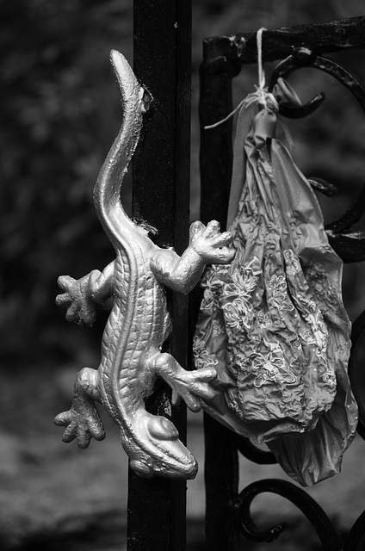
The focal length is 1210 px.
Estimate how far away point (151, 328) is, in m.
0.69
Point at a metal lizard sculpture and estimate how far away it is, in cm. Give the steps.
Location: (138, 315)
Edge pixels: (120, 53), (141, 473)
Size in pixels = √((141 − 120)² + (473 − 53)²) = 421 px
Actual size ≈ 24.0 cm
Depth = focal length × actual size ÷ size in pixels = 1210 × 24.0 ÷ 421 = 69.0 cm
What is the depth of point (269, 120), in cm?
74.2
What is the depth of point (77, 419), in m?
0.72
